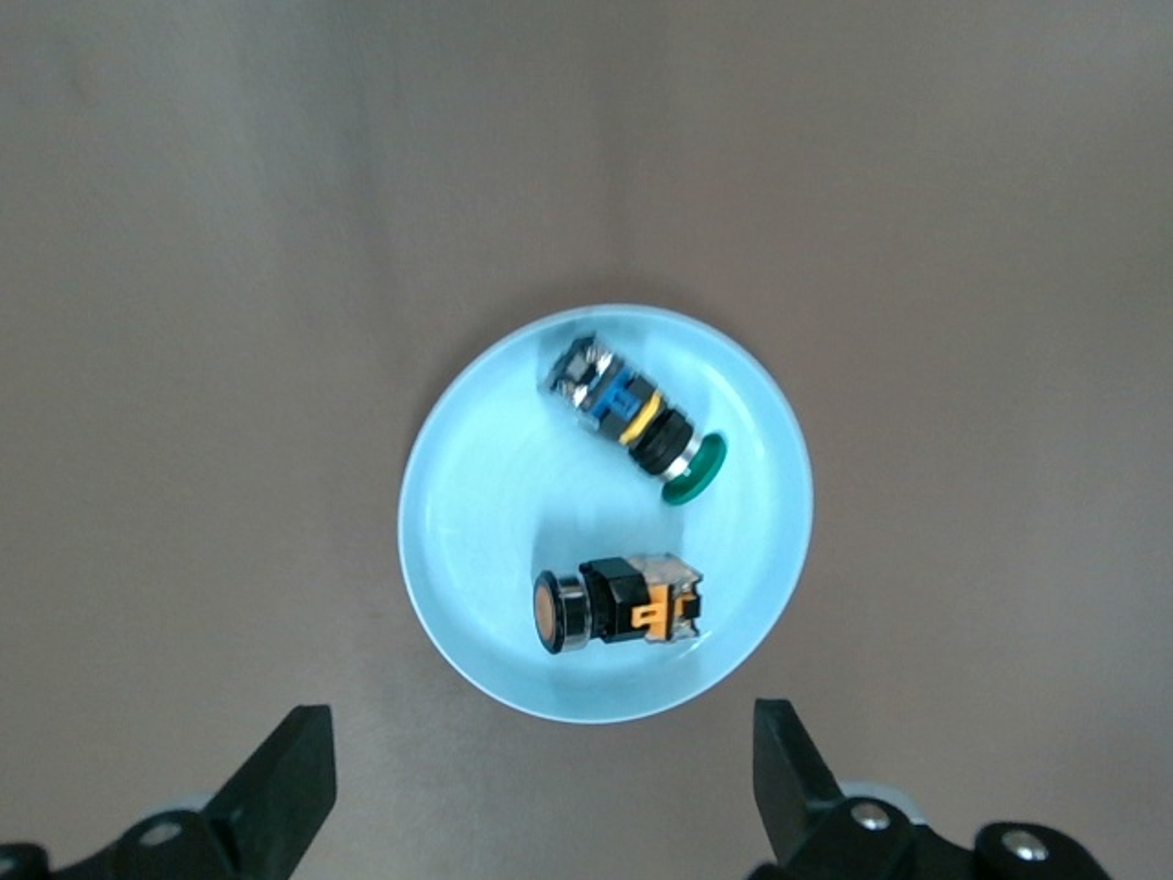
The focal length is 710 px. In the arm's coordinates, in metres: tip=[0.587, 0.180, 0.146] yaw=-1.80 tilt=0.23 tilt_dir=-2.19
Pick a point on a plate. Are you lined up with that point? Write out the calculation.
Plate: pixel (481, 530)
Going straight down, the gripper lands at: (494, 531)
Offset right in the image ≈ -0.006 m
Offset up in the image ≈ 0.001 m
Image right, in the arm's axes = (cos(yaw), sin(yaw)) = (cos(-1.80), sin(-1.80)) = (-0.227, -0.974)
Image up, in the arm's axes = (-sin(yaw), cos(yaw)) = (0.974, -0.227)
Move = offset right × image right + offset up × image up = -0.006 × (-0.227, -0.974) + 0.001 × (0.974, -0.227) = (0.002, 0.006) m
Target = tip + move = (0.587, 0.180) + (0.002, 0.006) = (0.589, 0.186) m
Length of the move = √(0.002² + 0.006²) = 0.006 m
Lined up (within 0.02 m)? 0.006 < 0.02, so yes
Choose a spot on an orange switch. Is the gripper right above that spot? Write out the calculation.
Orange switch: pixel (620, 609)
Going straight down, the gripper lands at: (494, 531)
Offset right in the image ≈ 0.047 m
Offset up in the image ≈ -0.026 m
Image right, in the arm's axes = (cos(yaw), sin(yaw)) = (cos(-1.80), sin(-1.80)) = (-0.227, -0.974)
Image up, in the arm's axes = (-sin(yaw), cos(yaw)) = (0.974, -0.227)
Move = offset right × image right + offset up × image up = 0.047 × (-0.227, -0.974) + (-0.026) × (0.974, -0.227) = (-0.036, -0.040) m
Target = tip + move = (0.587, 0.180) + (-0.036, -0.040) = (0.551, 0.140) m
Length of the move = √((-0.036)² + (-0.040)²) = 0.054 m
Lined up (within 0.02 m)? 0.054 ≥ 0.02, so no
